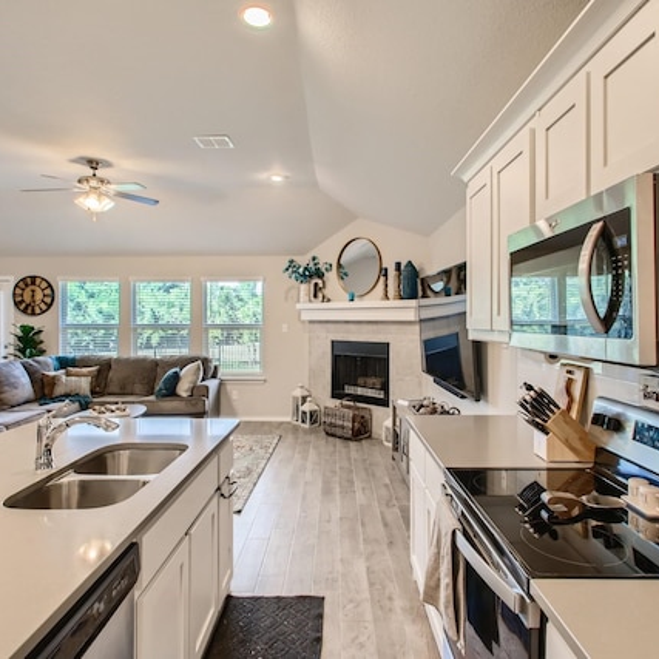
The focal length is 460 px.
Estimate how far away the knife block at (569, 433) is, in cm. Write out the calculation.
Edges: (533, 441), (596, 441)
Actual size ≈ 22.6 cm
Size in the image = 596 − 533 = 63 px
Depth = focal length × actual size ÷ size in the image = 460 × 22.6 ÷ 63 = 165.0 cm
